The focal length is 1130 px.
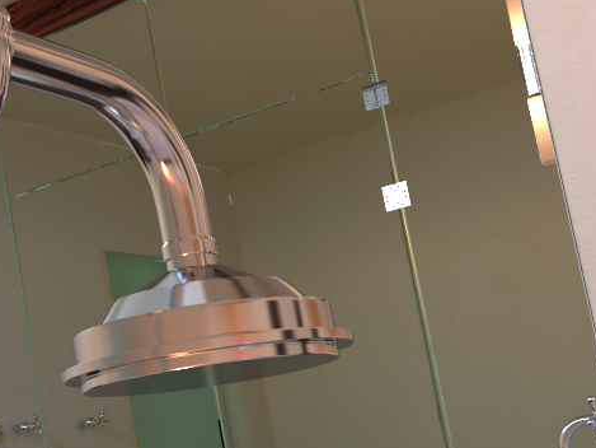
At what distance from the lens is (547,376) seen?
8.97ft

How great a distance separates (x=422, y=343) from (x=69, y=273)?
1.24 meters

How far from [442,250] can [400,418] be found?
45 centimetres

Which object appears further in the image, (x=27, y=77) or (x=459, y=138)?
(x=459, y=138)

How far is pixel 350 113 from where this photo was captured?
122 inches

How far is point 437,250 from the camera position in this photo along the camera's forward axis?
2.92 meters

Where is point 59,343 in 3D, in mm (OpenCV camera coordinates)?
(-761, 376, 3546)

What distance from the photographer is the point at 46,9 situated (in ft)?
12.2

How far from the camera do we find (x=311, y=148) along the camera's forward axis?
315cm

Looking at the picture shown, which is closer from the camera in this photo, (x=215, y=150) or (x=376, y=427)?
(x=376, y=427)

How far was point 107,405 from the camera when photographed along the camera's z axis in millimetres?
3423

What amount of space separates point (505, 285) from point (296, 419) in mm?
695

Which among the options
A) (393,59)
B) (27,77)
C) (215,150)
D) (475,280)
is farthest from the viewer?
(215,150)

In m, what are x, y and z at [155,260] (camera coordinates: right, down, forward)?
(-0.43, 0.11, 3.38)

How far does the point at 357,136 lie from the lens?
3083mm

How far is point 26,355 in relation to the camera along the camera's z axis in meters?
3.61

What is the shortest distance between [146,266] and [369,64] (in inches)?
35.4

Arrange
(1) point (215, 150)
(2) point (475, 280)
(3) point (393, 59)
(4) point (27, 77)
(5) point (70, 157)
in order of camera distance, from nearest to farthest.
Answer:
(4) point (27, 77) → (2) point (475, 280) → (3) point (393, 59) → (1) point (215, 150) → (5) point (70, 157)

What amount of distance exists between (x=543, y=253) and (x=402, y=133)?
0.51 m

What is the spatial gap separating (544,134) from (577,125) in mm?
295

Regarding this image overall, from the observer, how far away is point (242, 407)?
3.17m

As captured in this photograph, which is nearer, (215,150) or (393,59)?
(393,59)

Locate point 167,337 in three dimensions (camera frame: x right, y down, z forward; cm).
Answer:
(-3, 2, 25)
